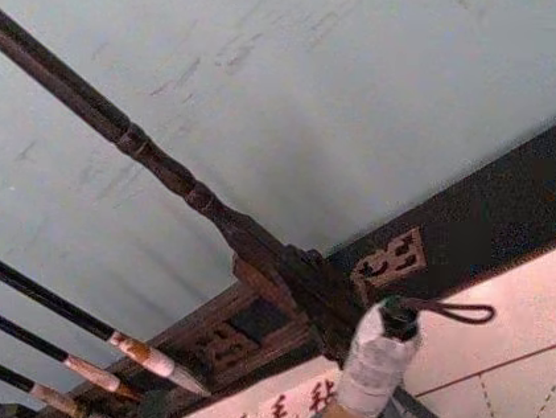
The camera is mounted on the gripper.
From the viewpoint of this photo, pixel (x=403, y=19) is 0.308 m away.
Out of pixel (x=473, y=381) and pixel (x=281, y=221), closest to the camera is pixel (x=473, y=381).
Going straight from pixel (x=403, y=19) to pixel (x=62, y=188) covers 0.260 m.
